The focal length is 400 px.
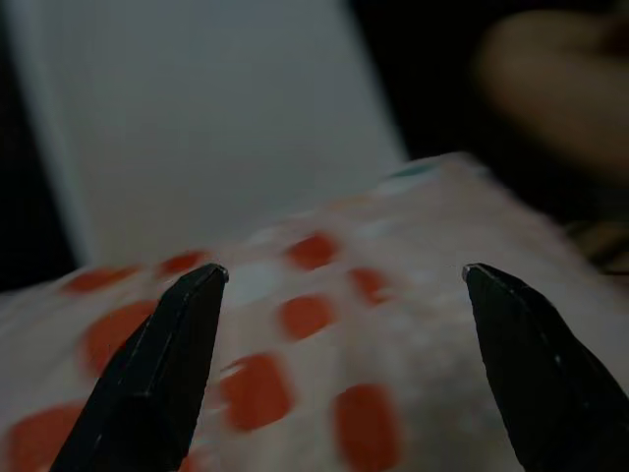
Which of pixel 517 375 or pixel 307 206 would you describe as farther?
pixel 307 206

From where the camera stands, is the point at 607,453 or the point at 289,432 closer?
the point at 607,453

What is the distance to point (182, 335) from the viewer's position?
78 mm

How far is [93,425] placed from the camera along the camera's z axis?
6.1cm

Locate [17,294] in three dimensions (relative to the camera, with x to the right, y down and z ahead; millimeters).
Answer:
(-274, 56, 363)

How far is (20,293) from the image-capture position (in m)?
0.36

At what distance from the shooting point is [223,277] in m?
0.11

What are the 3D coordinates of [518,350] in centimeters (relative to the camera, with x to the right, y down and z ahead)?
(4.2, 2.4, 8.3)

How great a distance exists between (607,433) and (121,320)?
1.109 ft

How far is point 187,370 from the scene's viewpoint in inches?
3.19

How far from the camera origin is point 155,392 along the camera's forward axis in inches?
2.63

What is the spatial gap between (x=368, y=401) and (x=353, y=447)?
34 mm

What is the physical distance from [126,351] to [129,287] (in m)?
0.32

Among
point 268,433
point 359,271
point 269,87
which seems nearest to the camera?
point 268,433

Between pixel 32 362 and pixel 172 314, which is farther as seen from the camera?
pixel 32 362

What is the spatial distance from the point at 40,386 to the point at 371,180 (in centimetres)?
37.4

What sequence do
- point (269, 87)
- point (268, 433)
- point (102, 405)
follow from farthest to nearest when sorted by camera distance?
point (269, 87), point (268, 433), point (102, 405)

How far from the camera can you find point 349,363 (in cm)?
31.8

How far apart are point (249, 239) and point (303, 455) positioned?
0.712 ft

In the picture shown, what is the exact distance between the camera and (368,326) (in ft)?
1.08

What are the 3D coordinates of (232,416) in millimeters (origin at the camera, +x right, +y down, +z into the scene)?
(-62, 133, 289)

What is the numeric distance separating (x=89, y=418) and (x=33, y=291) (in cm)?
37.8

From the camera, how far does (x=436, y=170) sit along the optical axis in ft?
1.52
